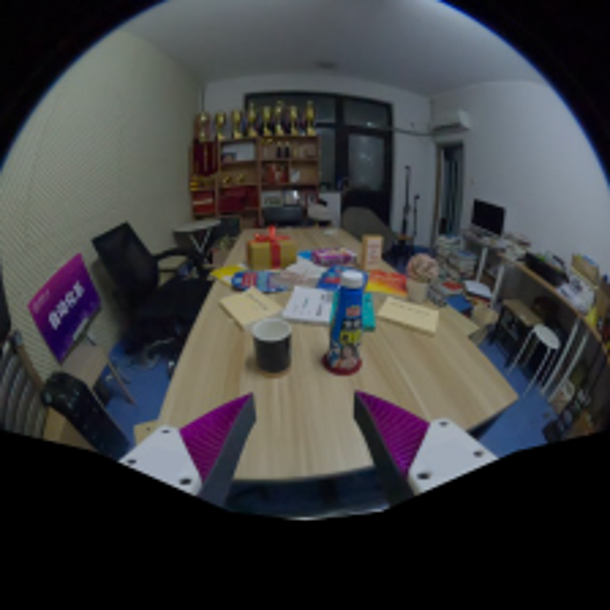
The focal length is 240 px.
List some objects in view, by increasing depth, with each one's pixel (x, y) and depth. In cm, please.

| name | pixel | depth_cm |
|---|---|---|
| black mug | [270, 336] | 50.9 |
| white paper booklet | [306, 303] | 75.1 |
| gold gift box | [260, 254] | 97.9 |
| pink box | [333, 257] | 109.1 |
| black office chair | [164, 314] | 121.2 |
| black computer monitor | [488, 219] | 207.9 |
| black office chair | [290, 213] | 248.7 |
| wooden bookshelf | [249, 167] | 295.7 |

